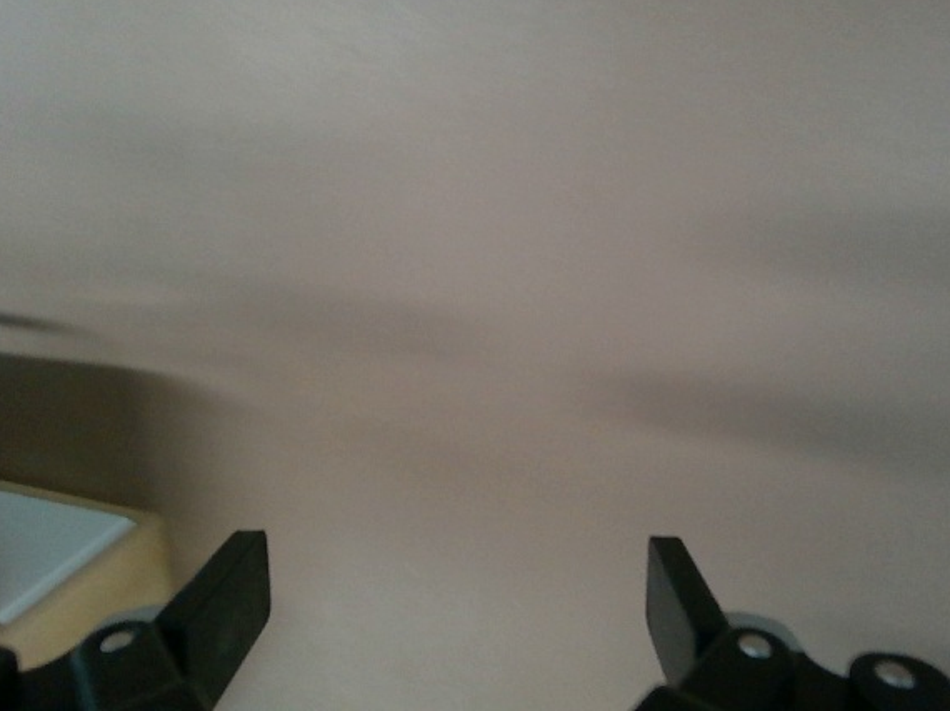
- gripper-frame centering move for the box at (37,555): 30 cm to the left, then 13 cm down
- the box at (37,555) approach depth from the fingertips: 25 cm
